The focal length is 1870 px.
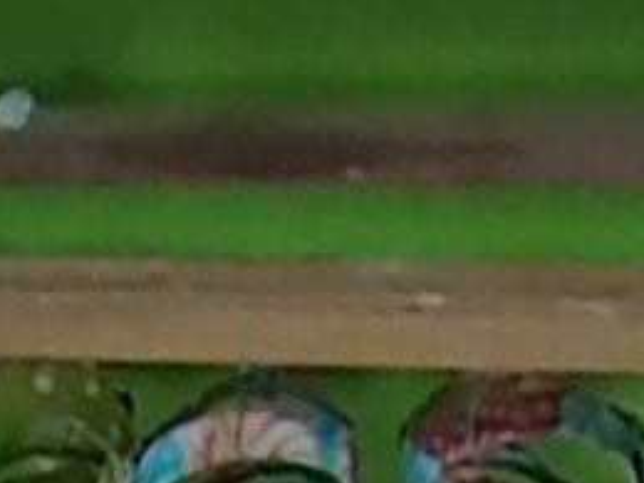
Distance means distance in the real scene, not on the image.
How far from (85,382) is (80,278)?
0.245ft

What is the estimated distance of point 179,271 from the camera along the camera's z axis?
0.601 m

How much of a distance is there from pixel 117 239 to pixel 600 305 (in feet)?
1.118

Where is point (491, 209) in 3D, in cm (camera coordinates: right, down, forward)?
(6.8, -1.3, 75.9)

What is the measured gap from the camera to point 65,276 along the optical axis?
0.603 metres

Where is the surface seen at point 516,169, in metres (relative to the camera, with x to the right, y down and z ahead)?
(0.074, -0.027, 0.722)

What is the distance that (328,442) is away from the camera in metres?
0.631

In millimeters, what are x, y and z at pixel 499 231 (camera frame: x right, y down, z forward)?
(72, -4, 772)

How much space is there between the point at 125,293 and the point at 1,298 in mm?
40

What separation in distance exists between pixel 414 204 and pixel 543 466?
0.116m

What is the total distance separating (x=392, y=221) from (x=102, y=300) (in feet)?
0.689

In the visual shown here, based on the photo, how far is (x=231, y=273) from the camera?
0.600 metres

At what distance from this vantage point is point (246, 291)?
0.594 m

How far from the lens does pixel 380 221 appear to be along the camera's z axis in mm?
775

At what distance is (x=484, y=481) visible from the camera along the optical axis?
2.592 ft

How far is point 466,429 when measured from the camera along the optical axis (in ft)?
2.056

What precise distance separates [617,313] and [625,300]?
0.037ft

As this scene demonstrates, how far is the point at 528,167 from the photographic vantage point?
0.718m
